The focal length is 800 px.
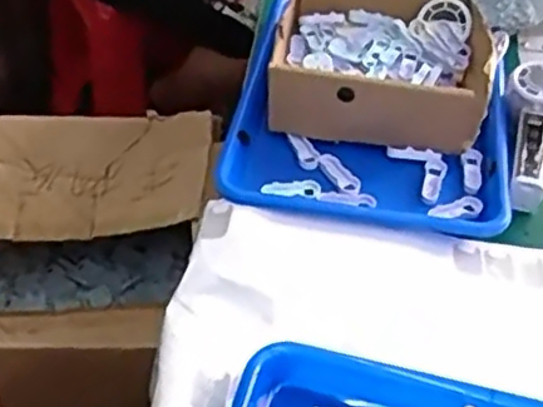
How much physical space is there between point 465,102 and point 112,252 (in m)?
0.642

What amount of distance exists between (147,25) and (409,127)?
2.591 ft

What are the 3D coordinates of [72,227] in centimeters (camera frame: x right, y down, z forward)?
(-25.5, 2.9, 105.0)

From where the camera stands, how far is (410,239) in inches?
26.70

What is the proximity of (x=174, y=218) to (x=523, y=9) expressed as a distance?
0.496 metres

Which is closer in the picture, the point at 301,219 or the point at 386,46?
the point at 301,219

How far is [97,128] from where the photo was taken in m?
1.102

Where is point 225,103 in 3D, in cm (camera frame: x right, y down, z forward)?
(-8.1, -17.5, 139.1)

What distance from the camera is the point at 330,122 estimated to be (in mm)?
740

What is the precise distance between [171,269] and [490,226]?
0.598 metres

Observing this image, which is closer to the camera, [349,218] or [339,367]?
[339,367]

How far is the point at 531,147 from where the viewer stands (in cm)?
72.7

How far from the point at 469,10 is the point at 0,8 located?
134.7cm

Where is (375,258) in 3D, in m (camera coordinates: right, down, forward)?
(0.088, 0.046, 0.676)

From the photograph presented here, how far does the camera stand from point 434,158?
0.743 meters

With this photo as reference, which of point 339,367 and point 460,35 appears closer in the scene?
point 339,367

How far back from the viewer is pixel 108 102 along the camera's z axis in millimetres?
1688

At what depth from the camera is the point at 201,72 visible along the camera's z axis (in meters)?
1.383

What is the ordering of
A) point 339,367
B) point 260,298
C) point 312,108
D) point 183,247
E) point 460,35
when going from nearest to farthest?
point 339,367, point 260,298, point 312,108, point 460,35, point 183,247

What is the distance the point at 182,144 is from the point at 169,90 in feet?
1.494

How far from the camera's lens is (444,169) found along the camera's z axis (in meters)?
0.735

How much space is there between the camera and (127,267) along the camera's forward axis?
1.160 meters

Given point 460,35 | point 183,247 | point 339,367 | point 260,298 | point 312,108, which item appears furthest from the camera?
point 183,247
